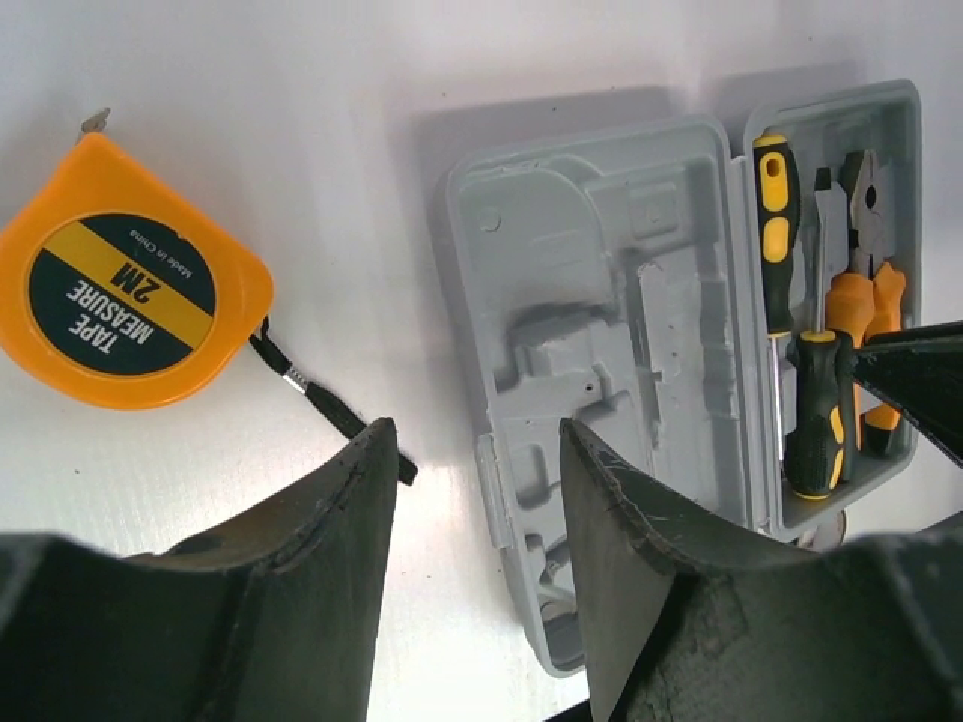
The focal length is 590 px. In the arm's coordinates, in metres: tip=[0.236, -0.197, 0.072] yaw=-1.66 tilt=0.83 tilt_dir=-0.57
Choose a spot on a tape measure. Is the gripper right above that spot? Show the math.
Tape measure: pixel (131, 297)
Spot straight below the gripper: (399, 390)
Error right in the image ≈ -0.076 m
Error up in the image ≈ 0.036 m
Image right, in the arm's axes = (cos(yaw), sin(yaw)) = (cos(-1.66), sin(-1.66)) = (-0.089, -0.996)
Image up, in the arm's axes = (-sin(yaw), cos(yaw)) = (0.996, -0.089)
Move = error right * image right + error up * image up = -0.076 * (-0.089, -0.996) + 0.036 * (0.996, -0.089) = (0.043, 0.072) m
Goal = tip + move = (0.236, -0.197) + (0.043, 0.072) = (0.279, -0.125) m
Length of the move = sqrt(0.043^2 + 0.072^2) = 0.084 m
Lined up (within 0.02 m)? 0.084 >= 0.02, so no
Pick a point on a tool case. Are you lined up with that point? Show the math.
Tool case: pixel (599, 269)
Spot straight below the gripper: (399, 390)
Error right in the image ≈ 0.080 m
Error up in the image ≈ 0.040 m
Image right, in the arm's axes = (cos(yaw), sin(yaw)) = (cos(-1.66), sin(-1.66)) = (-0.089, -0.996)
Image up, in the arm's axes = (-sin(yaw), cos(yaw)) = (0.996, -0.089)
Move = error right * image right + error up * image up = 0.080 * (-0.089, -0.996) + 0.040 * (0.996, -0.089) = (0.033, -0.083) m
Goal = tip + move = (0.236, -0.197) + (0.033, -0.083) = (0.269, -0.280) m
Length of the move = sqrt(0.033^2 + (-0.083)^2) = 0.089 m
Lined up (within 0.02 m)? 0.089 >= 0.02, so no
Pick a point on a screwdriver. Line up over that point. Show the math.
Screwdriver: pixel (814, 450)
Spot straight below the gripper: (399, 390)
Error right in the image ≈ 0.192 m
Error up in the image ≈ -0.044 m
Image right, in the arm's axes = (cos(yaw), sin(yaw)) = (cos(-1.66), sin(-1.66)) = (-0.089, -0.996)
Image up, in the arm's axes = (-sin(yaw), cos(yaw)) = (0.996, -0.089)
Move = error right * image right + error up * image up = 0.192 * (-0.089, -0.996) + (-0.044) * (0.996, -0.089) = (-0.061, -0.187) m
Goal = tip + move = (0.236, -0.197) + (-0.061, -0.187) = (0.175, -0.384) m
Length of the move = sqrt((-0.061)^2 + (-0.187)^2) = 0.197 m
Lined up before the move (within 0.02 m)? 0.197 >= 0.02, so no
